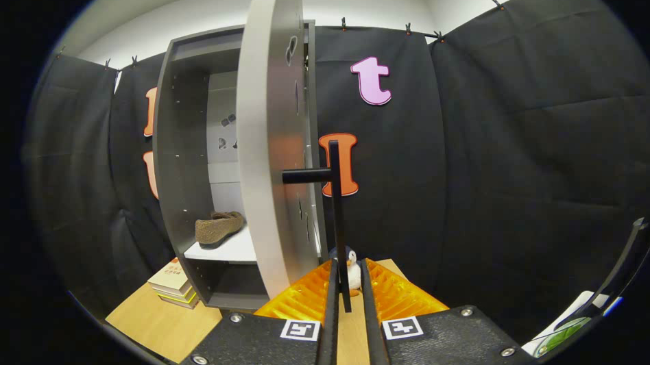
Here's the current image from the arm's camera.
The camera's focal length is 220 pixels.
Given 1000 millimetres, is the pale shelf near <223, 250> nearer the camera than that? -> Yes.
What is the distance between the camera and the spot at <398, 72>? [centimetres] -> 88.2 centimetres.
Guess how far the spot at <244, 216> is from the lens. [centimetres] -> 70.4 centimetres.
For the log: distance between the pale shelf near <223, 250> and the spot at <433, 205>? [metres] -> 0.912 metres.
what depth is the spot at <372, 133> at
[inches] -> 36.5 inches.
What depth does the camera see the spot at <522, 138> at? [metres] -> 0.564 metres.
